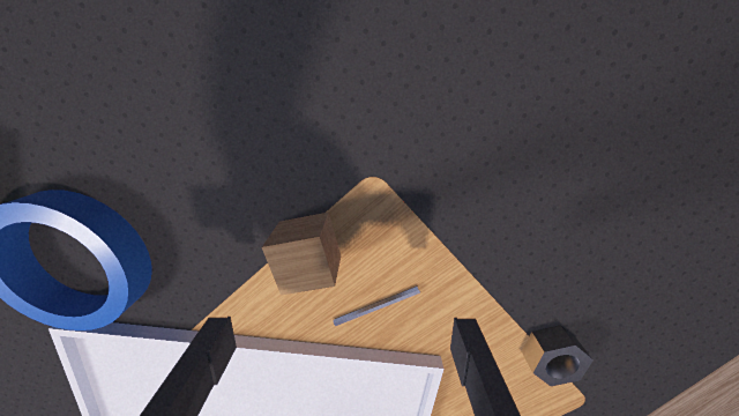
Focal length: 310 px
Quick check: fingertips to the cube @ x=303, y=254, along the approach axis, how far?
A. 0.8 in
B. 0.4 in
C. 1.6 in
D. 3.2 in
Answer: C
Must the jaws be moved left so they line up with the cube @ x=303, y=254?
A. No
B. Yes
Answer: B
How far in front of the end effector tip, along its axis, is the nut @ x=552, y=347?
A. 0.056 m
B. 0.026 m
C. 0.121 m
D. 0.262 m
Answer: A
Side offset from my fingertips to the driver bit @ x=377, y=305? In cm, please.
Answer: 1.9 cm right
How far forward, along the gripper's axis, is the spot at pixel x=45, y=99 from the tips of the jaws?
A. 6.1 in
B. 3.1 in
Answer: B
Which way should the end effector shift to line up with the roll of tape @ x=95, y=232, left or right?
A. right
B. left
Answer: B
